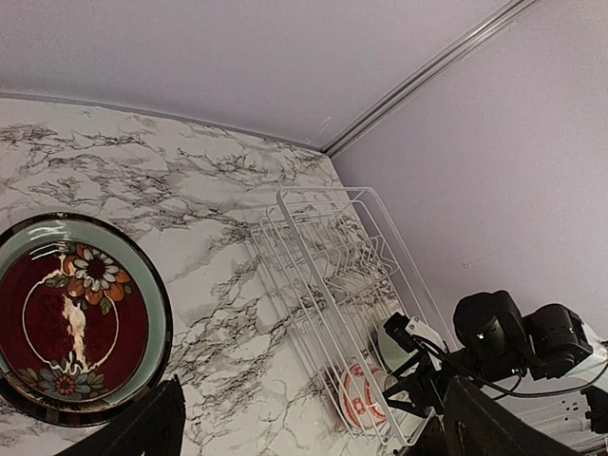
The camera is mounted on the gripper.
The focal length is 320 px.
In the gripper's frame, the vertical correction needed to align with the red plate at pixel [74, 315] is 8.7 centimeters down.
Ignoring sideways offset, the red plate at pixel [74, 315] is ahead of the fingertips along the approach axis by 12.7 centimeters.
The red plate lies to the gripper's left.
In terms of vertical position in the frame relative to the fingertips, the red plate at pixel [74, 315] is further up.
